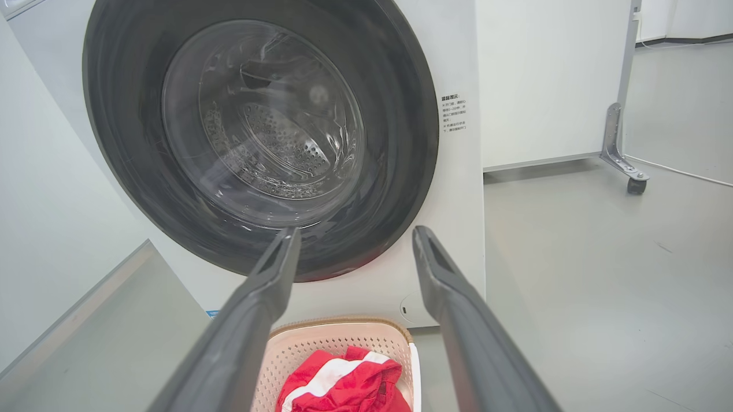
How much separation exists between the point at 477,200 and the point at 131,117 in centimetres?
50.5

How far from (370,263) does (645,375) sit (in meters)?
0.49

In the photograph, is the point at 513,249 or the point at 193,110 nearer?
the point at 193,110

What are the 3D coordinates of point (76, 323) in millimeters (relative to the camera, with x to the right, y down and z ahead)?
(-901, 364, 825)

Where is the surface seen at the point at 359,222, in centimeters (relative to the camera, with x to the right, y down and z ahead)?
(-0.9, 2.6, 44.2)

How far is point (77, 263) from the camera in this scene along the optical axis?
85.2cm

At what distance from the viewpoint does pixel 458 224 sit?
44.6cm

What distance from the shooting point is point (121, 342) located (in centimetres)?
75.6

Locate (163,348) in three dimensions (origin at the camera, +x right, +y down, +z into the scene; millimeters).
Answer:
(-534, 375, 713)

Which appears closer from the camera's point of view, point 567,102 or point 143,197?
point 143,197

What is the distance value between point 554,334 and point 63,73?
897mm

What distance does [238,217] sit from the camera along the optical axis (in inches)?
19.03

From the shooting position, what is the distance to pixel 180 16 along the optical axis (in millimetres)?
340

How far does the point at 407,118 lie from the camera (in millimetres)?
368

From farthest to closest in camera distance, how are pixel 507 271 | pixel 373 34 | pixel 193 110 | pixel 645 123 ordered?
pixel 645 123 → pixel 507 271 → pixel 193 110 → pixel 373 34

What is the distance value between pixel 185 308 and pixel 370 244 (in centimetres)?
72.0

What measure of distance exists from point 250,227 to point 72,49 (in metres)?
0.32

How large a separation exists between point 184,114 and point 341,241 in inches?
11.80

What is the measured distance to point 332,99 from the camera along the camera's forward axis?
412mm

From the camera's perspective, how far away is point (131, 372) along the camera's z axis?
0.66 m

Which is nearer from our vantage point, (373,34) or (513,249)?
(373,34)

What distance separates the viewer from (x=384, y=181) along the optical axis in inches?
16.29

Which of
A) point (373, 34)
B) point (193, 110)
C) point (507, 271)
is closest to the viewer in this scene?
point (373, 34)
